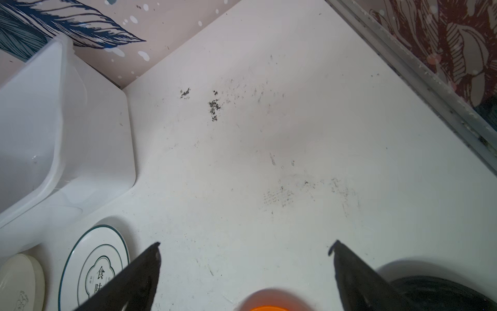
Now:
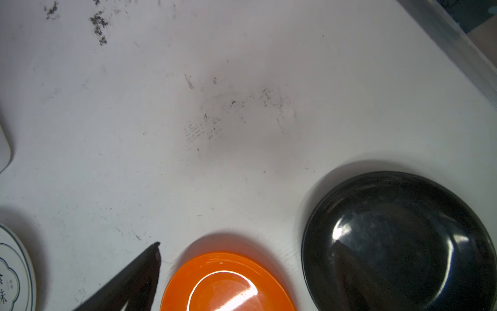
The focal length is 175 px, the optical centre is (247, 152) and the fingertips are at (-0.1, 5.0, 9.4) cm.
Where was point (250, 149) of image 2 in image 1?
[316, 224]
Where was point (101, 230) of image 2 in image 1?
[184, 257]
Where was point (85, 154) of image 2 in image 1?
[185, 194]
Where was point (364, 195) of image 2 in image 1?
[425, 296]
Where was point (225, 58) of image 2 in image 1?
[303, 149]
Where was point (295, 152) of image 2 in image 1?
[357, 237]
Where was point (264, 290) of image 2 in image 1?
out of view
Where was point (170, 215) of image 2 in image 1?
[240, 261]
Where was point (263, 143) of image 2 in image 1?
[328, 221]
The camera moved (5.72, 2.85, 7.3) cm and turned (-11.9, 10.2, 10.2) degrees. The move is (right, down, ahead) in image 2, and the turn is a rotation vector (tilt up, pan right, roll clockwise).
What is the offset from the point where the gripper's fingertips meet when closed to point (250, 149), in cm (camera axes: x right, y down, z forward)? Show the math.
In image 1: (316, 224)
Lens distortion: small
Without the rotation = (316, 224) rotated by (11.9, -10.2, -10.2) degrees = (287, 173)
Disparity in x = 287 - 250 = 37 px
Pixels from centre = 287 - 247 = 40 px
Depth = (focal length · move right - pixels from centre · move ahead) / disparity = (175 · 5.72 - 40 · 7.3) / 37 = (1001 - 292) / 37 = 709 / 37 = 19.2 cm
Right of the camera = (x - centre x) · depth / focal length = (250 - 247) · 19.2 / 175 = 0.3 cm
Down from the camera = (y - centre y) · depth / focal length = (149 - 152) · 19.2 / 175 = -0.3 cm
Offset = (right, down, depth) - fingertips = (0.3, -0.3, 19.2) - (-0.1, 5.0, 9.4) = (0.4, -5.3, 9.8) cm
Between the fingers? no
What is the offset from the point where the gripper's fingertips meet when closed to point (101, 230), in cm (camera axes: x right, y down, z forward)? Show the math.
In image 1: (184, 257)
Lens distortion: small
Without the rotation = (184, 257) rotated by (11.9, -10.2, -10.2) degrees = (172, 229)
Disparity in x = 172 - 101 = 71 px
Pixels from centre = 172 - 247 = -75 px
Depth = (focal length · move right - pixels from centre · move ahead) / disparity = (175 · 5.72 - (-75) · 7.3) / 71 = (1001 - (-547.5)) / 71 = 1548.5 / 71 = 21.8 cm
Right of the camera ≈ -18.4 cm
Down from the camera ≈ 9.1 cm
Offset = (right, down, depth) - fingertips = (-18.4, 9.1, 21.8) - (-0.1, 5.0, 9.4) = (-18.3, 4.1, 12.4) cm
Between the fingers? no
